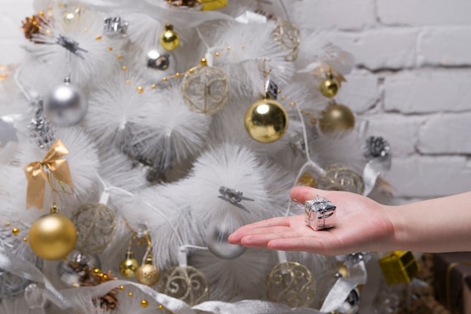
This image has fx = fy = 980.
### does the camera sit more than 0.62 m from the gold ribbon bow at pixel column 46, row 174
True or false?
true

